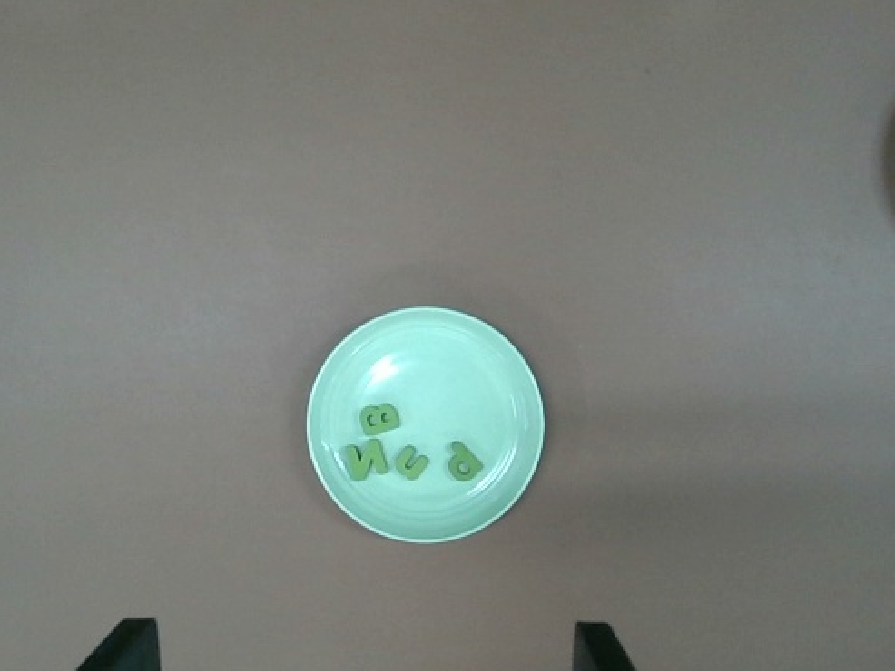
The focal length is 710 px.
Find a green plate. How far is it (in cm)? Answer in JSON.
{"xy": [442, 361], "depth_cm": 61.3}
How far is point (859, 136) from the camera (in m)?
0.604
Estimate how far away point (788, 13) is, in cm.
59.8
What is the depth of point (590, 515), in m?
0.625
